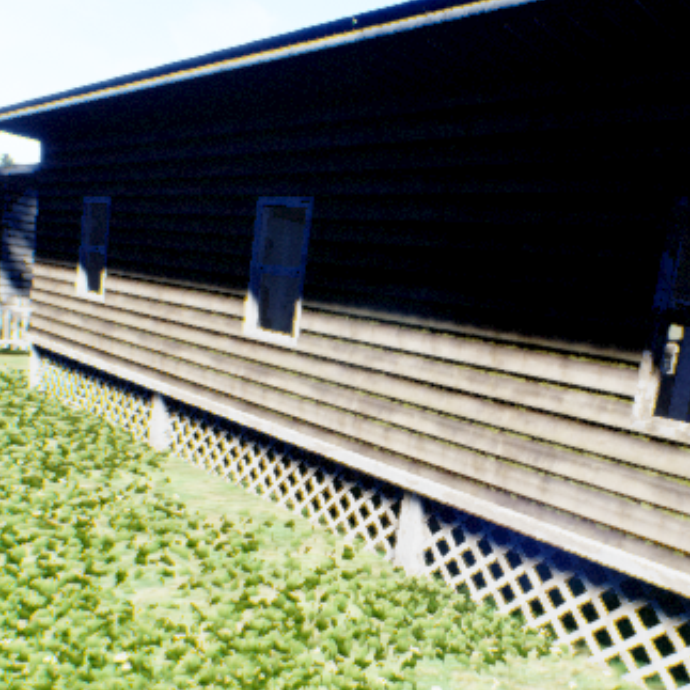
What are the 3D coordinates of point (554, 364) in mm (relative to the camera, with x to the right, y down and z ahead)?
(1626, 151, 5111)

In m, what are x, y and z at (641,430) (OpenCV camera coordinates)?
(2.09, 0.59, 4.51)

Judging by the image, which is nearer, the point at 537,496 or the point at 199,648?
the point at 199,648

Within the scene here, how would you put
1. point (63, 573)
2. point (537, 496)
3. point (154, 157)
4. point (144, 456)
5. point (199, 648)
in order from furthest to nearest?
point (154, 157) > point (144, 456) > point (63, 573) > point (537, 496) > point (199, 648)

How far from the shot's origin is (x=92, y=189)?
11.9 meters

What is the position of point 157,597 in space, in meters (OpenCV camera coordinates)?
(-1.41, 1.94, 5.30)

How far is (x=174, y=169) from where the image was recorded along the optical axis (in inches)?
389

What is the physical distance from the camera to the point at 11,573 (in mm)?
5450

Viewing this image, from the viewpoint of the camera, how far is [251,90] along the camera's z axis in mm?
7546

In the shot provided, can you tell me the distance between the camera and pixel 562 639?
4.93 m

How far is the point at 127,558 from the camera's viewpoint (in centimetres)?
598

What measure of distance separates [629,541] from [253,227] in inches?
221

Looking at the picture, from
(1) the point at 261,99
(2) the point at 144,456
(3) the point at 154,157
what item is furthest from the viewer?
(3) the point at 154,157

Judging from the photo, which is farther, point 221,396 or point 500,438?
point 221,396

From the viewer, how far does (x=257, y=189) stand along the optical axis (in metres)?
8.35

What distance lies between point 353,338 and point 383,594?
2558 millimetres

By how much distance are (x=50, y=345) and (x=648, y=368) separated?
10.9 meters

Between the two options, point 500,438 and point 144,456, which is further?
point 144,456

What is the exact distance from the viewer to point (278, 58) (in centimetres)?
596

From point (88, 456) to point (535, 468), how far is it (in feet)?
20.4

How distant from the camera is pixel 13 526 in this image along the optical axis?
6.37m

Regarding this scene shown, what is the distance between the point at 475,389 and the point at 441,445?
0.62 metres

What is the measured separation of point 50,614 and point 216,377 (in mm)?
4236
